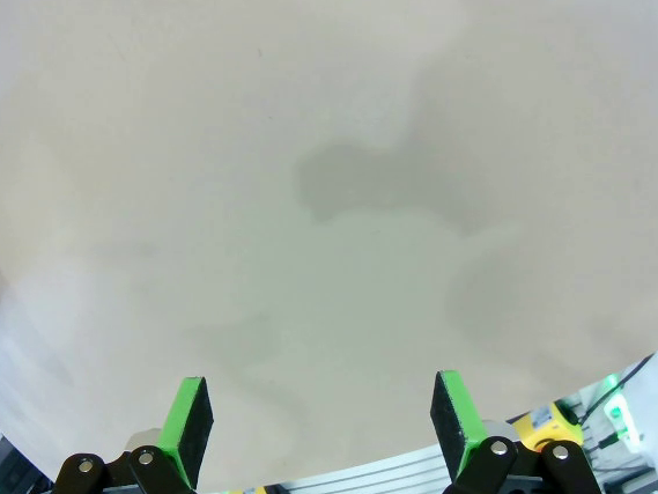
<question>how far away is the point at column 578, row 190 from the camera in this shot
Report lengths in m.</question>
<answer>approx. 0.225 m</answer>
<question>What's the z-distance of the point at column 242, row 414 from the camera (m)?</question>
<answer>approx. 0.369 m</answer>
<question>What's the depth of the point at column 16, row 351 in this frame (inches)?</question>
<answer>approx. 16.5 in</answer>
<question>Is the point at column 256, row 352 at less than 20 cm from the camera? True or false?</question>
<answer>false</answer>
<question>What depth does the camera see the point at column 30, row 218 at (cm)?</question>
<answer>approx. 31.3 cm</answer>
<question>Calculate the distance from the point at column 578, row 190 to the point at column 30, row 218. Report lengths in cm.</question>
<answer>approx. 43.2 cm</answer>
